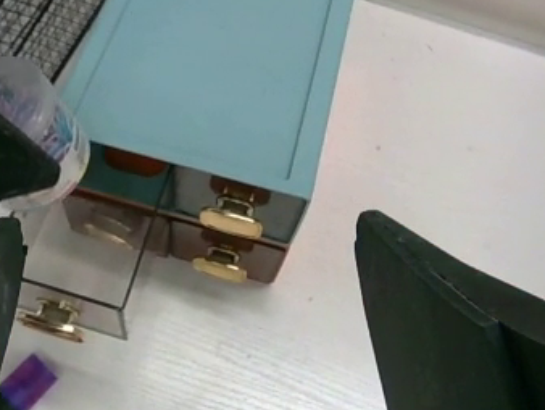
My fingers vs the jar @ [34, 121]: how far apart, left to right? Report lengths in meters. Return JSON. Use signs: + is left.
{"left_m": 0.074}

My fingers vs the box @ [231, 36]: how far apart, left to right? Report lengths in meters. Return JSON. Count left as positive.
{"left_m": -0.020}

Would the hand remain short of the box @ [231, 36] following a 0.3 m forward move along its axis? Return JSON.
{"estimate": false}

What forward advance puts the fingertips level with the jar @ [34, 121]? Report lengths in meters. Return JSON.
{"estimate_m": 0.113}

